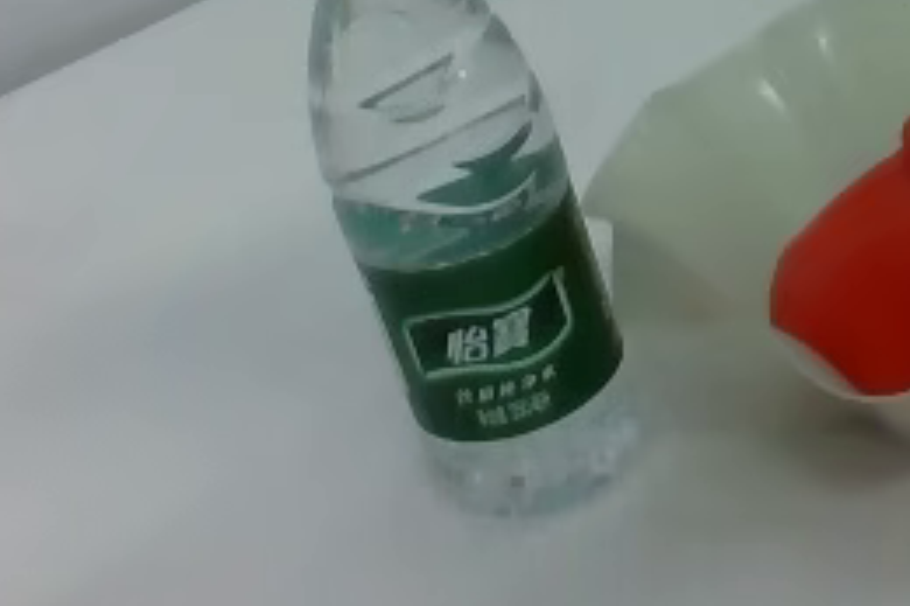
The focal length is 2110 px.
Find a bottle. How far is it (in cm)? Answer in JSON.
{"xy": [435, 127], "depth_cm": 51.5}
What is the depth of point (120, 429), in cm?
65.6
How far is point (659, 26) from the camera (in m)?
0.828
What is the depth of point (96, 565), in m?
0.592
